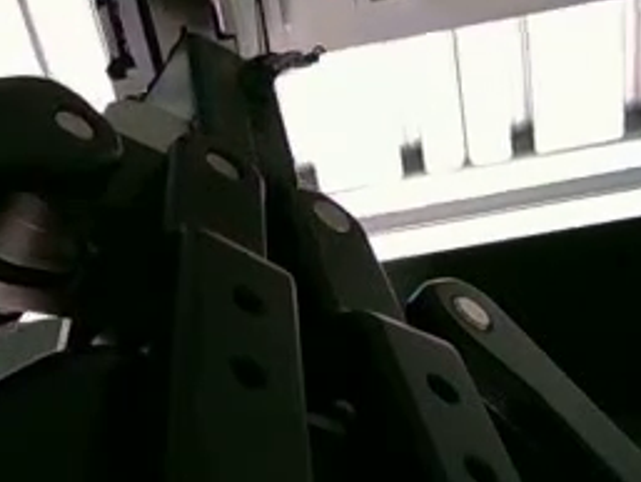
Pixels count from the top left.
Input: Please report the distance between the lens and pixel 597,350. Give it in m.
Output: Pixel 597,350 sits about 1.228 m away.
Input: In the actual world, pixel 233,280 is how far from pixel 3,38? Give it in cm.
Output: Approximately 26.7 cm.
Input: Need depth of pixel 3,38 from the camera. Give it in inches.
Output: Maybe 13.0 in.
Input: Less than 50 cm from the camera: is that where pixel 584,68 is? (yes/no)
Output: yes
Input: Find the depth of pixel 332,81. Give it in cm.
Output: The depth is 35.3 cm.
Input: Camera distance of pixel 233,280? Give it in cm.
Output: Approximately 9.5 cm.
